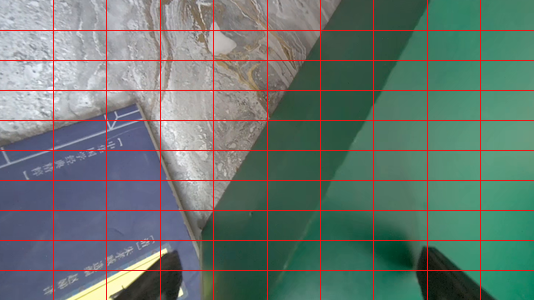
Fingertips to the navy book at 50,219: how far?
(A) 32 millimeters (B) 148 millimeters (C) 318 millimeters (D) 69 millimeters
B

